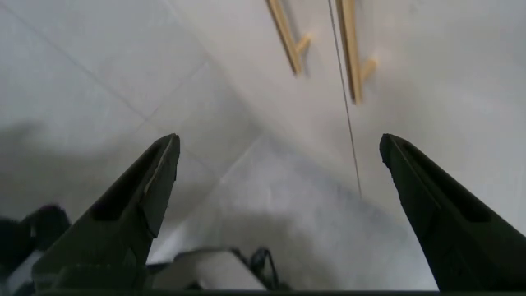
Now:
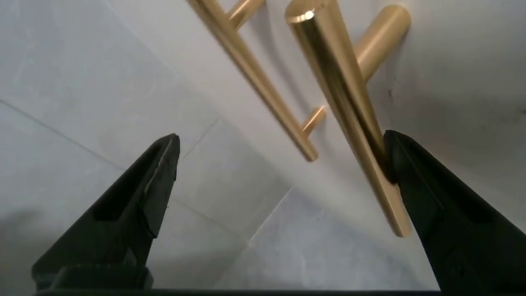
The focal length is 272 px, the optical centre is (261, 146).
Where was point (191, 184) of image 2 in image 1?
[177, 119]
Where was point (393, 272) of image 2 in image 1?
[341, 199]
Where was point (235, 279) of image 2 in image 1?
[208, 211]
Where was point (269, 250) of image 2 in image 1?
[239, 186]
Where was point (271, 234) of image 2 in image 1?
[242, 173]
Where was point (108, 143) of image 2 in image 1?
[108, 69]
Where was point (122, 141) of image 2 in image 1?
[120, 69]
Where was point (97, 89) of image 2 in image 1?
[102, 15]
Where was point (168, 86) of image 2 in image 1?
[164, 22]
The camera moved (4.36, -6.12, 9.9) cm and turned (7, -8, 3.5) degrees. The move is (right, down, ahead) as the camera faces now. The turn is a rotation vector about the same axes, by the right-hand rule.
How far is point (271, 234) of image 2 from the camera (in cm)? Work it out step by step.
In image 1: (242, 173)
Lens distortion: small
Corrected for the turn = (242, 173) rotated by (-7, 8, -3.5) degrees = (283, 207)
Disparity in y = 207 - 234 = -27 px
Pixels from centre = 207 - 146 = 61 px
Depth = (focal length · move down - pixels from centre · move ahead) / disparity = (272 · (-6.12) - 61 · 9.9) / (-27) = (-1664.64 - 603.9) / (-27) = -2268.54 / (-27) = 84.0 cm
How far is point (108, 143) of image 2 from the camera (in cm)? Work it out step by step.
In image 1: (108, 69)
Lens distortion: small
Corrected for the turn = (108, 69) rotated by (-7, 8, -3.5) degrees = (155, 115)
Disparity in x = 155 - 108 = 47 px
Pixels from centre = 155 - 261 = -106 px
Depth = (focal length · move right - pixels from centre · move ahead) / disparity = (272 · 4.36 - (-106) · 9.9) / 47 = (1185.92 - (-1049.4)) / 47 = 2235.32 / 47 = 47.6 cm
